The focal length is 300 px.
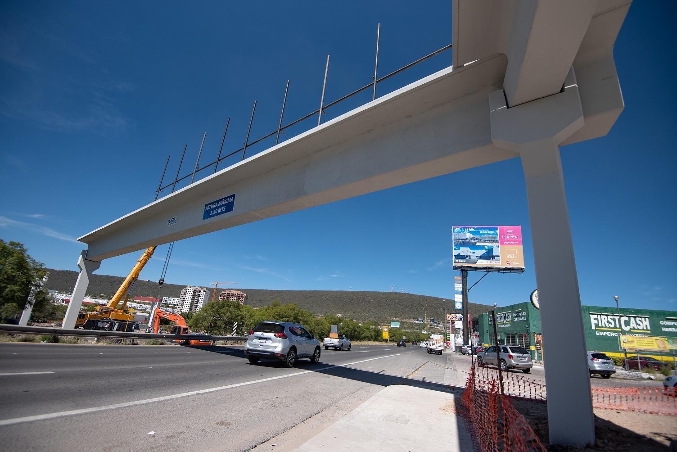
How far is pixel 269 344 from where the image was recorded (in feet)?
37.5

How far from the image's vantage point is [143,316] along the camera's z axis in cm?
7869

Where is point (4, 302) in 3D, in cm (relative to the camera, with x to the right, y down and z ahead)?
(-2239, 512, 2012)

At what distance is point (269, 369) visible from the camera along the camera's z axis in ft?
35.7

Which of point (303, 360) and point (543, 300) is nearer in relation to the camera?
point (543, 300)

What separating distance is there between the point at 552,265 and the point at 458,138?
333 centimetres

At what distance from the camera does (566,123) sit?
5062mm

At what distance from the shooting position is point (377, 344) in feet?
245

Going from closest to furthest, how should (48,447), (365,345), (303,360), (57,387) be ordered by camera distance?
(48,447), (57,387), (303,360), (365,345)

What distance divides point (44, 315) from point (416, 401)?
39.9 metres

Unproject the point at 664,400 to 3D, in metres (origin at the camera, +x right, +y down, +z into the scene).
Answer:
(4.74, 2.53, 4.37)

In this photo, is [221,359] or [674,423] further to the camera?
[221,359]

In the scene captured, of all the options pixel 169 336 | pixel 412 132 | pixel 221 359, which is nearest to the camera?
pixel 412 132

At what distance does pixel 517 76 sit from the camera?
5094 millimetres

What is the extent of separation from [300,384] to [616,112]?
9411 millimetres

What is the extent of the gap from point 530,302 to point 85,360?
37233mm

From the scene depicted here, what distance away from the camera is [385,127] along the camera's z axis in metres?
8.30

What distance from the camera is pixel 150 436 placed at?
3832mm

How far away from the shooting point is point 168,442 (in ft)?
12.1

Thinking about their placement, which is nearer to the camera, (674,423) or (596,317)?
(674,423)

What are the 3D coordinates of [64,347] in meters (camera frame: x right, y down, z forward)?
(-11.57, 5.14, 12.67)

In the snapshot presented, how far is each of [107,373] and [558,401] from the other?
31.7 ft

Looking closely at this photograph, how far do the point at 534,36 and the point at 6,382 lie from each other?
10677mm
